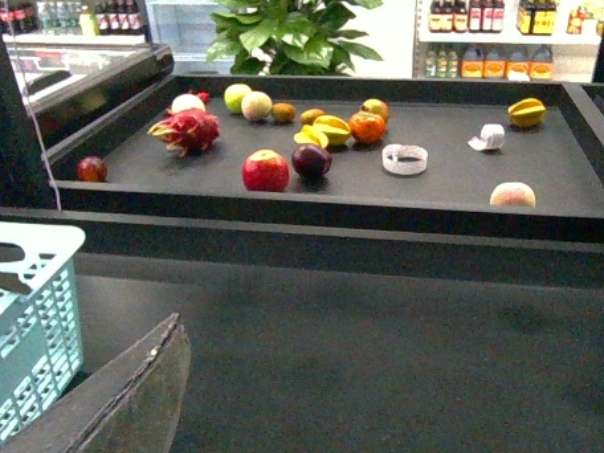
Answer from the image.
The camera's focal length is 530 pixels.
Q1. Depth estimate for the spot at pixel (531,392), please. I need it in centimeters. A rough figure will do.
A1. I'd say 62 cm.

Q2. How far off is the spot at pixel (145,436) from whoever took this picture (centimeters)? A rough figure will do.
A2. Roughly 8 cm from the viewpoint.

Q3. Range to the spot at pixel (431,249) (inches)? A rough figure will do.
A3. It's about 31 in away.

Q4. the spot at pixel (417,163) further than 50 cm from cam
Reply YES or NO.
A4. YES

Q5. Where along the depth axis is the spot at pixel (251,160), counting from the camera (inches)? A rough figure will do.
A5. Somewhere near 41 in.

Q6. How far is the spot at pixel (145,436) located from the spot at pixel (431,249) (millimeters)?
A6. Approximately 741 mm.

